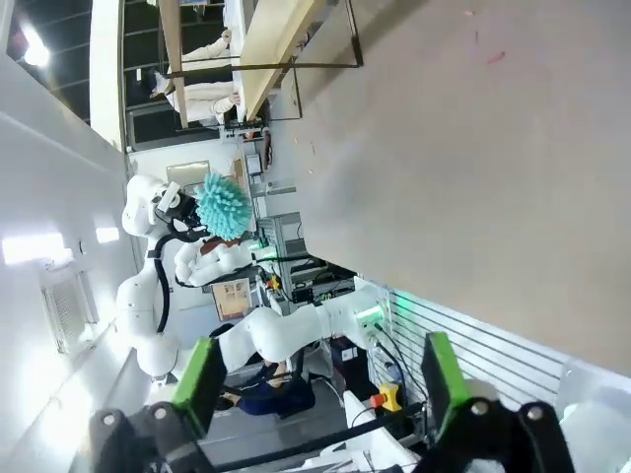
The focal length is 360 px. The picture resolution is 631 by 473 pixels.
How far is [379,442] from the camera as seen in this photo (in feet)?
3.14

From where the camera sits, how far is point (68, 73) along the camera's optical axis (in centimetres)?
401.4

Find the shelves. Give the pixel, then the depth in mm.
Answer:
(287,30), 477 mm

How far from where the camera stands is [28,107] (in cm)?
217.9

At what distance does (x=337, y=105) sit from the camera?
74.8 centimetres

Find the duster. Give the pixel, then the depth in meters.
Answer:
[224, 207], 0.631 meters

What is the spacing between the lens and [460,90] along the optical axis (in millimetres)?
392

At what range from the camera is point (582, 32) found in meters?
0.21

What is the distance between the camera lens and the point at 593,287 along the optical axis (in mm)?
267

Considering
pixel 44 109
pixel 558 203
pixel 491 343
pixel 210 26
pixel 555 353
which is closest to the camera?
pixel 558 203

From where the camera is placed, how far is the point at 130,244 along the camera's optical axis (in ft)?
15.10

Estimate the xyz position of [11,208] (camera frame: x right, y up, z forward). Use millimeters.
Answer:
(-2142, 248, 1835)

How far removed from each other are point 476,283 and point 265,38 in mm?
581

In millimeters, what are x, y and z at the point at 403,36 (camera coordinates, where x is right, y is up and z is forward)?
(134, 316, 470)

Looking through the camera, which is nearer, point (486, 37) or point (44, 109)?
point (486, 37)

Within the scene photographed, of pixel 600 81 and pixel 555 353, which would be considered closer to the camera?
pixel 600 81

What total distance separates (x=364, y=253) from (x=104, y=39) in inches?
226.46

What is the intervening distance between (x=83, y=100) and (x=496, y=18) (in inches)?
225.78

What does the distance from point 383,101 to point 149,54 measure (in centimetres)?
578.2
